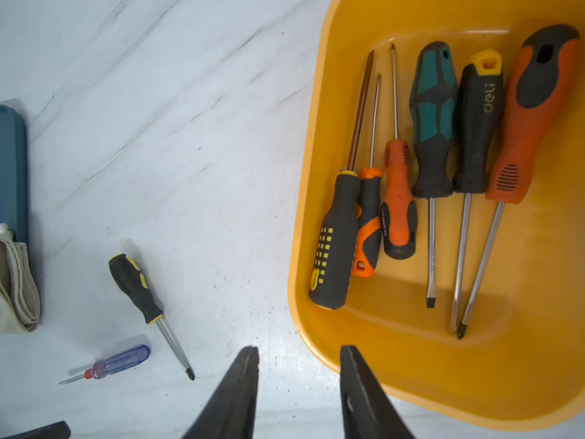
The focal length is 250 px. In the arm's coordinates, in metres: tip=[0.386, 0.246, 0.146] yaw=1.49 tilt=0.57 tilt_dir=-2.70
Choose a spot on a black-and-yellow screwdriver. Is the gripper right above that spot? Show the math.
Black-and-yellow screwdriver: pixel (333, 259)
Spot straight below the gripper: (336, 301)
Gap right in the picture ≈ -0.001 m
Gap up in the picture ≈ 0.026 m
Picture right, in the arm's axes = (cos(yaw), sin(yaw)) = (cos(1.49), sin(1.49)) = (0.081, 0.997)
Picture up, in the arm's axes = (-sin(yaw), cos(yaw)) = (-0.997, 0.081)
Move = gap right × picture right + gap up × picture up = -0.001 × (0.081, 0.997) + 0.026 × (-0.997, 0.081) = (-0.026, 0.001) m
New position = tip + move = (0.386, 0.246) + (-0.026, 0.001) = (0.360, 0.247) m
Length of the move = √((-0.026)² + 0.001²) = 0.026 m
Lined up (within 0.02 m)? 0.026 ≥ 0.02, so no
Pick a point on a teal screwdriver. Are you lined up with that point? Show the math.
Teal screwdriver: pixel (433, 92)
Spot straight below the gripper: (336, 301)
Gap right in the picture ≈ 0.064 m
Gap up in the picture ≈ 0.132 m
Picture right, in the arm's axes = (cos(yaw), sin(yaw)) = (cos(1.49), sin(1.49)) = (0.081, 0.997)
Picture up, in the arm's axes = (-sin(yaw), cos(yaw)) = (-0.997, 0.081)
Move = gap right × picture right + gap up × picture up = 0.064 × (0.081, 0.997) + 0.132 × (-0.997, 0.081) = (-0.126, 0.075) m
New position = tip + move = (0.386, 0.246) + (-0.126, 0.075) = (0.260, 0.321) m
Length of the move = √((-0.126)² + 0.075²) = 0.147 m
Lined up (within 0.02 m)? 0.147 ≥ 0.02, so no
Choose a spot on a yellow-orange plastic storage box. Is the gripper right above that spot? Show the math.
Yellow-orange plastic storage box: pixel (526, 371)
Spot straight below the gripper: (336, 301)
Gap right in the picture ≈ 0.111 m
Gap up in the picture ≈ -0.031 m
Picture right, in the arm's axes = (cos(yaw), sin(yaw)) = (cos(1.49), sin(1.49)) = (0.081, 0.997)
Picture up, in the arm's axes = (-sin(yaw), cos(yaw)) = (-0.997, 0.081)
Move = gap right × picture right + gap up × picture up = 0.111 × (0.081, 0.997) + (-0.031) × (-0.997, 0.081) = (0.040, 0.108) m
New position = tip + move = (0.386, 0.246) + (0.040, 0.108) = (0.426, 0.354) m
Length of the move = √(0.040² + 0.108²) = 0.115 m
Lined up (within 0.02 m)? 0.115 ≥ 0.02, so no
